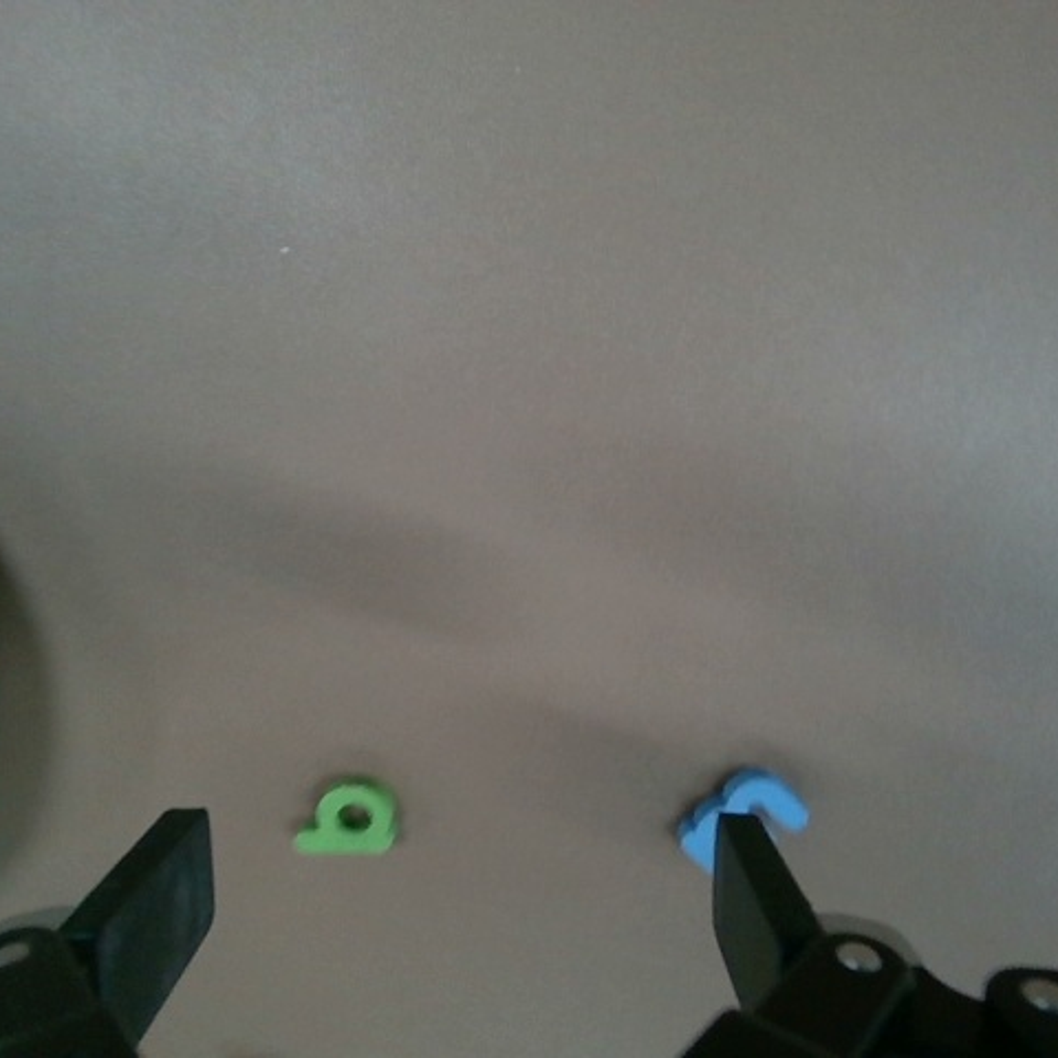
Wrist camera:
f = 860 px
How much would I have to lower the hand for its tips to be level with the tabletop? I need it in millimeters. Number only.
106
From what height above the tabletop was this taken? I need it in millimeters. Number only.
251
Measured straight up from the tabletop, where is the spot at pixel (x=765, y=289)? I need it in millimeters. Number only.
0
